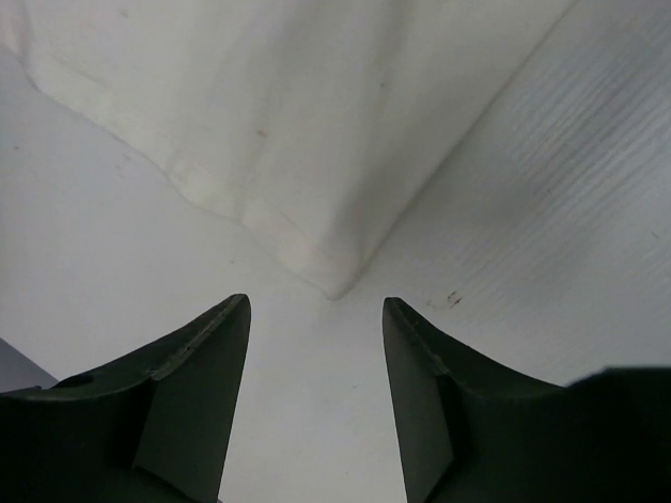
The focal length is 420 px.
**What's the depth of the spot at pixel (483, 264) in this frame? (in centimeters)**
18.6 cm

**Pick the nearer of the shirt at (260, 101) and the spot at pixel (246, 462).**
the shirt at (260, 101)

**Which has the larger depth value, the spot at pixel (441, 126) or the spot at pixel (100, 215)?**
the spot at pixel (100, 215)

**What's the depth of the spot at pixel (428, 148) in this frame? (in centimeters)**
17.2 cm

**What distance is the spot at pixel (493, 252) from the camera at? (in centimeters)**
18.2 cm

**Checking: how far is the spot at pixel (441, 126) from the shirt at (260, 101)? (in centimeters)**
8.0 cm

**Guess how far the spot at pixel (355, 46) is from the lens. (in centimeters)**
16.4 cm

